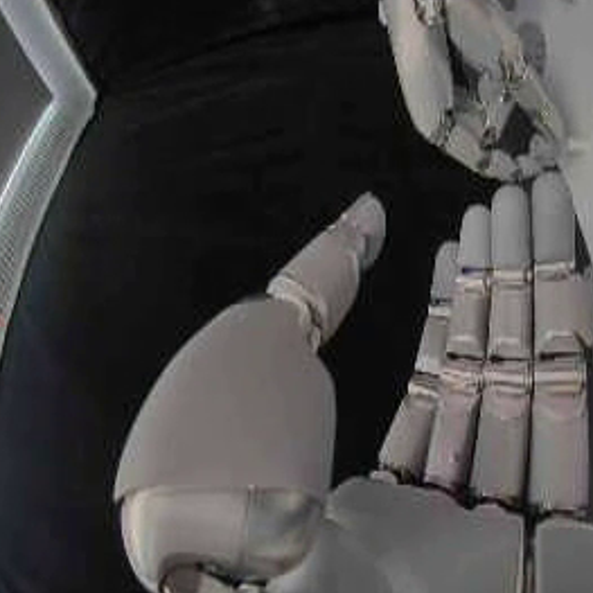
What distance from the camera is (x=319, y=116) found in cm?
97.0

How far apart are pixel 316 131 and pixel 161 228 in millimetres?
537

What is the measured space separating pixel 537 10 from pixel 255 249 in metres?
0.703

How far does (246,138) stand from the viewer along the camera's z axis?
3.289 feet

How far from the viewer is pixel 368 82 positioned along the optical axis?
1003 mm

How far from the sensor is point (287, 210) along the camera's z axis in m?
0.831

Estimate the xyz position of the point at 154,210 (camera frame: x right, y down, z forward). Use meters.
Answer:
(-0.470, -0.220, 0.964)

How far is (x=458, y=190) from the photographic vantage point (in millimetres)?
721

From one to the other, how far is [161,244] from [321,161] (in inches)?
19.96

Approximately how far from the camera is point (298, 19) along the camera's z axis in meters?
1.259

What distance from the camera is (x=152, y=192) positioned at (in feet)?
3.311

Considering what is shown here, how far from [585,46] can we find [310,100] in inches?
38.27

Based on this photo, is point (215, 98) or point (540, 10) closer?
point (540, 10)

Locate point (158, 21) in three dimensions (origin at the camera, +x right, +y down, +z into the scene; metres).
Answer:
(-0.753, -1.098, 1.296)

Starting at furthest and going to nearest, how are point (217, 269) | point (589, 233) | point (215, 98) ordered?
point (215, 98) > point (217, 269) > point (589, 233)

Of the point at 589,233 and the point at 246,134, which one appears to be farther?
the point at 246,134

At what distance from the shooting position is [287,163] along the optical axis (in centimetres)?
90.9

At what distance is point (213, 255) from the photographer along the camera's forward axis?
2.692ft

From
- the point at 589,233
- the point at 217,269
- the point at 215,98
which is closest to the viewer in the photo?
the point at 589,233

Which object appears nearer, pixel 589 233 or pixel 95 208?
pixel 589 233

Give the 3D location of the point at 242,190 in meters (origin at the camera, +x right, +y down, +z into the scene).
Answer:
(-0.164, -0.248, 0.902)

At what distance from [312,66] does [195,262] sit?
0.781 meters

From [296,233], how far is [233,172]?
31.1 cm
